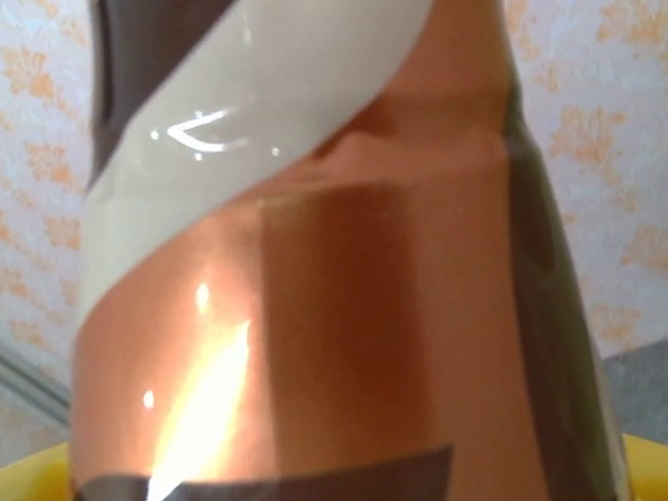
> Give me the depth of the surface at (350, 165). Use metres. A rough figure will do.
0.05
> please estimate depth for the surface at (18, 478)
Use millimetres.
73
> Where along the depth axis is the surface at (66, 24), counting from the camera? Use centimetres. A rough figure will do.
48
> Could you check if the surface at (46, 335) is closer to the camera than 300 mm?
No.
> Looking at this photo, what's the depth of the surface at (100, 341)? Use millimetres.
57
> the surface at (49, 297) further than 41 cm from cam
Yes.
